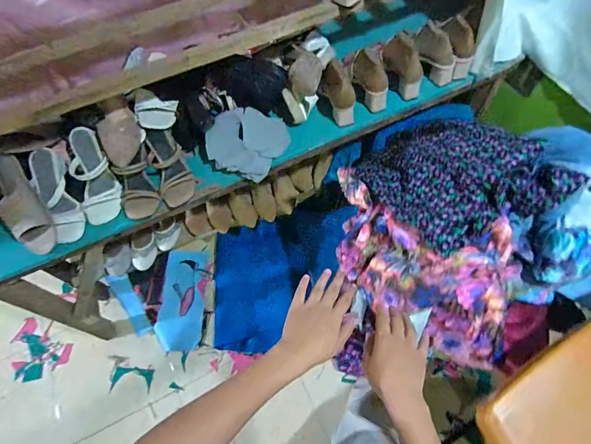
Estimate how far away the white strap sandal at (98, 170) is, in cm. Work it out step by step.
Endpoints: (75, 127), (110, 221)
Physical size ≈ 23.9 cm
Size in the image = sqrt((110 - 75)^2 + (221 - 127)^2) = 100 px
Focal length ≈ 350 px
Depth = focal length * physical size / size in the image = 350 * 23.9 / 100 = 83.7 cm
